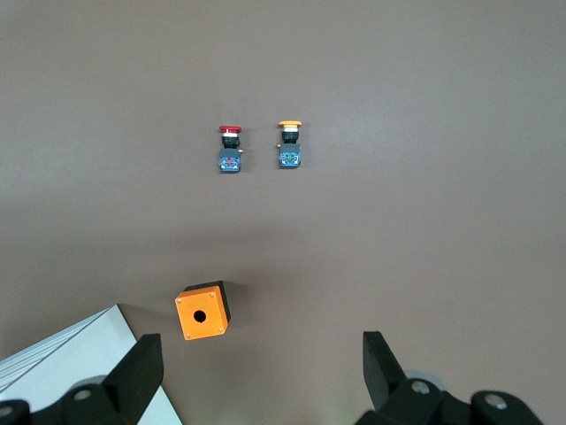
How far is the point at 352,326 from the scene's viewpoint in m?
0.646

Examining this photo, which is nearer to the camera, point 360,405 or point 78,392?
point 78,392

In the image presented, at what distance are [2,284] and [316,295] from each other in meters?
0.604

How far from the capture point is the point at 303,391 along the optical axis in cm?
66.5

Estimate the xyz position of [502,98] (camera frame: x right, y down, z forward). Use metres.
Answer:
(0.377, -0.199, 0.587)

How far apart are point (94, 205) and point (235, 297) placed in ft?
1.029

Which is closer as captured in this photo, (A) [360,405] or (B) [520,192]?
(B) [520,192]

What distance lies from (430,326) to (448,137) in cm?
34.8

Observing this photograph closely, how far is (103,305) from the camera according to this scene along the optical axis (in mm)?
653

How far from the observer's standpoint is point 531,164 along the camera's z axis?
0.599m

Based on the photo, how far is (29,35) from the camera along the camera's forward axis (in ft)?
1.958

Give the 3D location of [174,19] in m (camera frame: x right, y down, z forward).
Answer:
(-0.191, -0.335, 0.587)

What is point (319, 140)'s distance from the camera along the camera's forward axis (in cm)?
60.5

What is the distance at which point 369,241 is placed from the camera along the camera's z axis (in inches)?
24.60

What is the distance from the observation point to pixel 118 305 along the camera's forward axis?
652 mm

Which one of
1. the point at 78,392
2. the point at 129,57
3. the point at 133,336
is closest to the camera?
the point at 78,392

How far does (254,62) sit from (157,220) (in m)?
0.332

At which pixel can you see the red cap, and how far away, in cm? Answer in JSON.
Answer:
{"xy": [230, 149], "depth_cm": 58.4}
